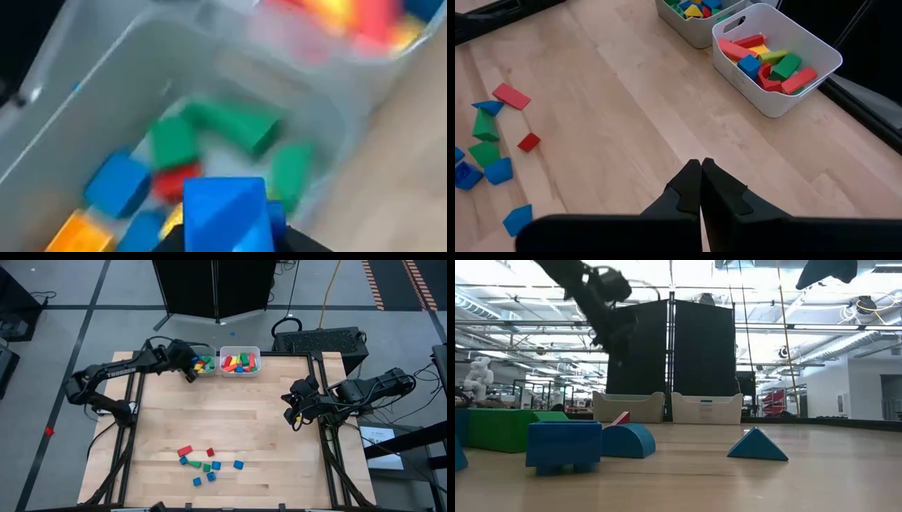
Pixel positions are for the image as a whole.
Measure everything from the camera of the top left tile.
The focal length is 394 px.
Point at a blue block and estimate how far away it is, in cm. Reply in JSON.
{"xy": [228, 247], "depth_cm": 8.3}
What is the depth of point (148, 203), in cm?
25.4
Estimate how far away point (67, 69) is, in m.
1.341
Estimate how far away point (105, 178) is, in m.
0.255
